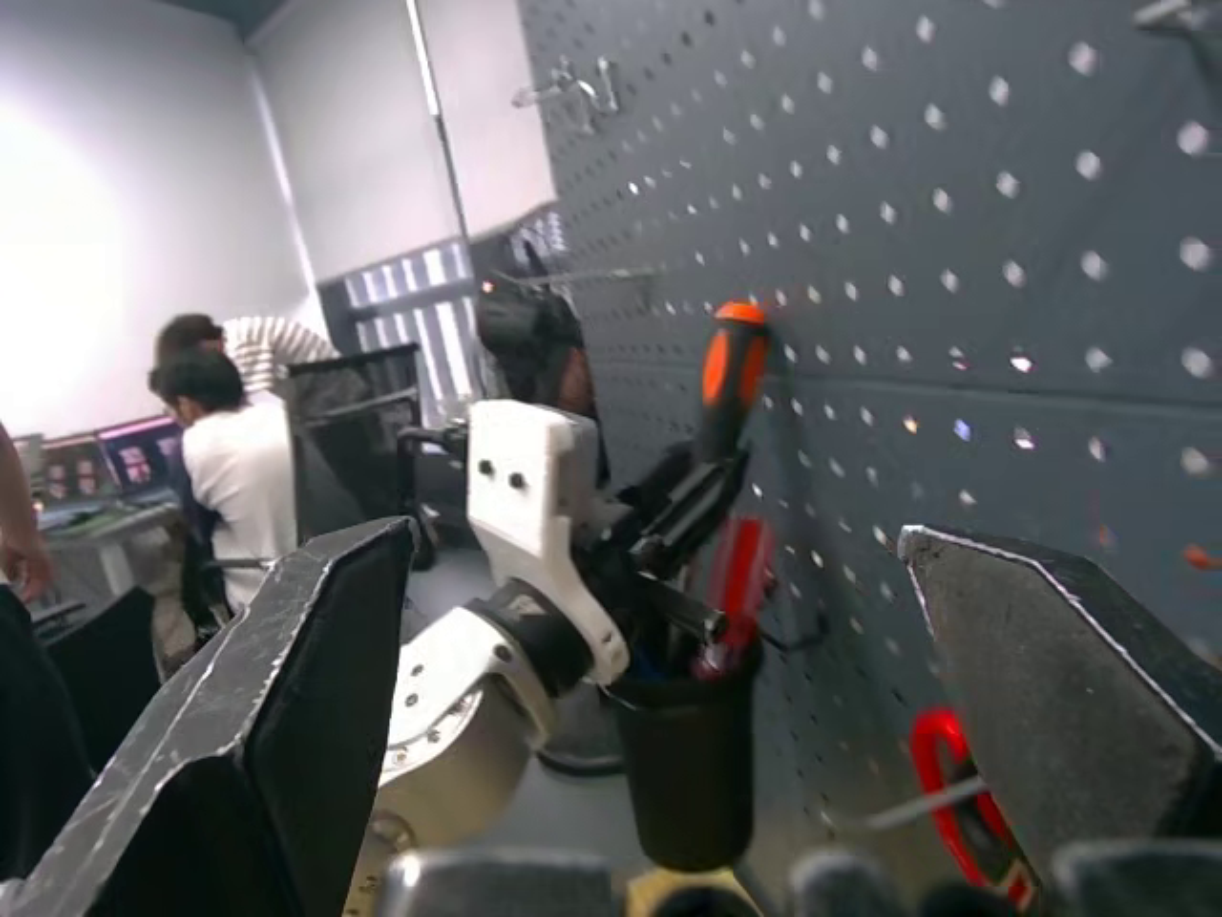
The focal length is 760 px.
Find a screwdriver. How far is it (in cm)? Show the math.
Pixel: (736, 358)
Opposite edges: (707, 462), (750, 305)
Apparent span = sqrt((750 - 707)^2 + (462 - 305)^2) = 163 px
Physical span ≈ 8.0 cm
Distance from the camera = focal length * physical span / apparent span = 760 * 8.0 / 163 = 37.3 cm
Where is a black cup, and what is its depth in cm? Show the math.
Pixel: (680, 820)
Opposite edges: (627, 777), (751, 751)
Apparent span = sqrt((751 - 627)^2 + (777 - 751)^2) = 127 px
Physical span ≈ 5.8 cm
Distance from the camera = focal length * physical span / apparent span = 760 * 5.8 / 127 = 34.7 cm
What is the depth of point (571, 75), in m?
0.499
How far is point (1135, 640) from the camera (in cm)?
6.8
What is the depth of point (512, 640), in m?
0.278
